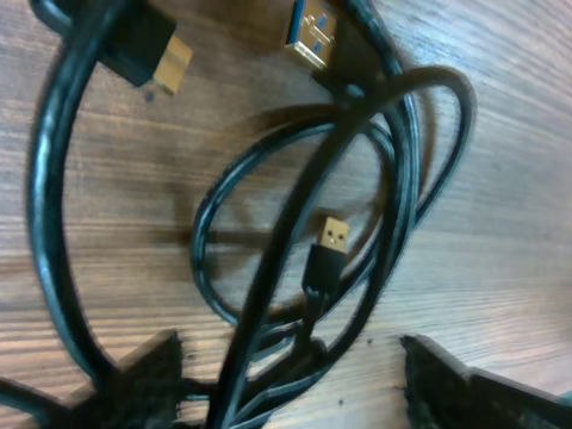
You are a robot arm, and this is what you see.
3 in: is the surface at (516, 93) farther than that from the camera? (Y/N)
Y.

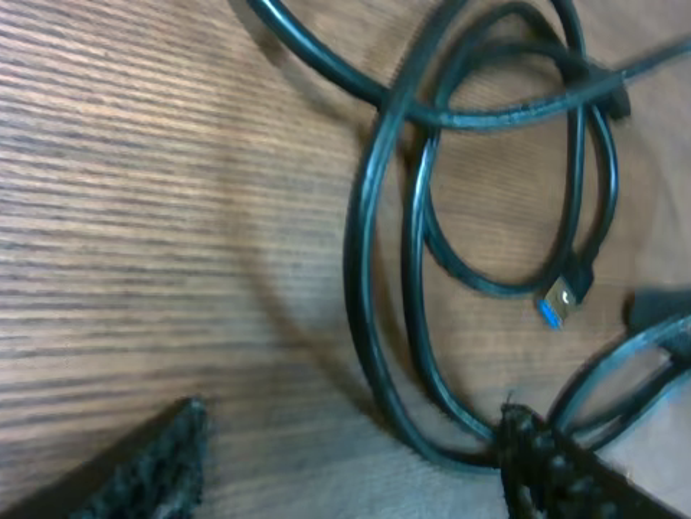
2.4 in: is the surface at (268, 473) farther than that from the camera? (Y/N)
Y.

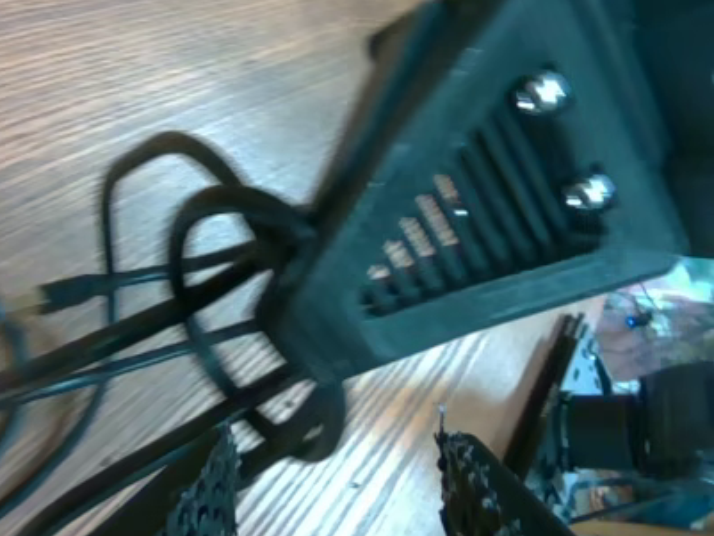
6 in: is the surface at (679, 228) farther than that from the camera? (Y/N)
N.

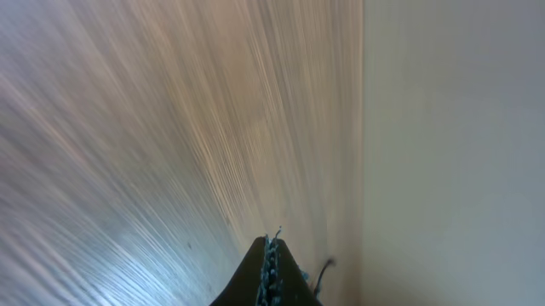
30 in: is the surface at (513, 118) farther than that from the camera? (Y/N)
N.

